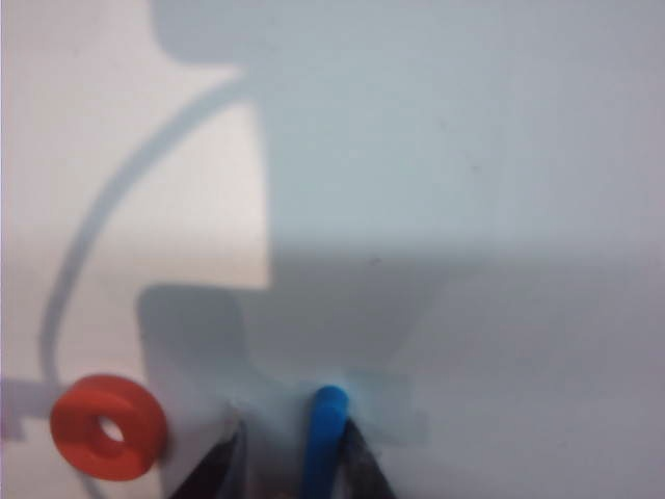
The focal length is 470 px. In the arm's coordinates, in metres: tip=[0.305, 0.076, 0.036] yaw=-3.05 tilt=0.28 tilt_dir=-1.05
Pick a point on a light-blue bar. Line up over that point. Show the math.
Light-blue bar: pixel (327, 437)
Spot straight below the gripper: (301, 411)
Offset right in the image ≈ 0.007 m
Offset up in the image ≈ -0.002 m
Image right, in the arm's axes = (cos(yaw), sin(yaw)) = (cos(-3.05), sin(-3.05)) = (-0.996, -0.091)
Image up, in the arm's axes = (-sin(yaw), cos(yaw)) = (0.091, -0.996)
Move = offset right * image right + offset up * image up = 0.007 * (-0.996, -0.091) + (-0.002) * (0.091, -0.996) = (-0.007, 0.001) m
New position = tip + move = (0.305, 0.076) + (-0.007, 0.001) = (0.298, 0.077) m
Length of the move = sqrt((-0.007)^2 + 0.001^2) = 0.007 m
Lined up already (within 0.02 m)? 0.007 < 0.02, so yes
